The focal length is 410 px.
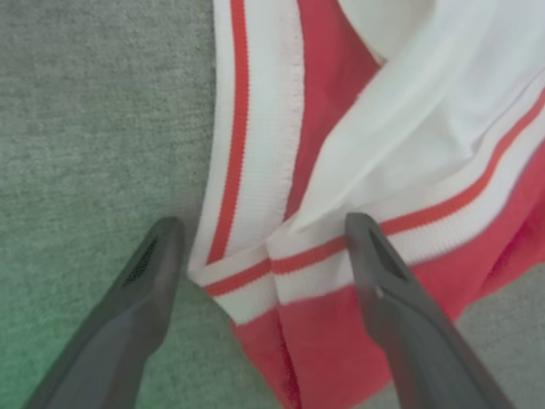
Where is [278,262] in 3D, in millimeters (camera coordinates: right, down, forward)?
(2, 14, 107)

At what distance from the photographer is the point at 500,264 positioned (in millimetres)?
128

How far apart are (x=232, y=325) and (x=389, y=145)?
6.0 centimetres

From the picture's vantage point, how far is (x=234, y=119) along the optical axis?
105mm

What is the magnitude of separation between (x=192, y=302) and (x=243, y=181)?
1.29 inches

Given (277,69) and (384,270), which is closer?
(384,270)

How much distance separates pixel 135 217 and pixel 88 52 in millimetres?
42

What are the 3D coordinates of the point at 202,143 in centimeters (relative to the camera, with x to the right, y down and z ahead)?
(-1.8, -1.6, 10.3)

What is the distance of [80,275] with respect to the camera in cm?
9.8

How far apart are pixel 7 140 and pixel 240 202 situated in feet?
0.19

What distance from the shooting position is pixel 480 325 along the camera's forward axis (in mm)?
132

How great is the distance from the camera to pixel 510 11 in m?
0.10

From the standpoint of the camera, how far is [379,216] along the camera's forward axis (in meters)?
0.11

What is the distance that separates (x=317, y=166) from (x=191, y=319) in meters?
0.05

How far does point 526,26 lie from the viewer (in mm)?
103

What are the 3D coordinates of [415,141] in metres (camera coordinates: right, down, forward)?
(0.038, -0.017, 0.106)

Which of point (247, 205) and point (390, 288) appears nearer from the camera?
point (390, 288)

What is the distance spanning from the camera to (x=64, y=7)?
0.312ft

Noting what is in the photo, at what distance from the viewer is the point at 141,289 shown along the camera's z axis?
0.08 metres

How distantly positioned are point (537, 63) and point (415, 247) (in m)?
0.06
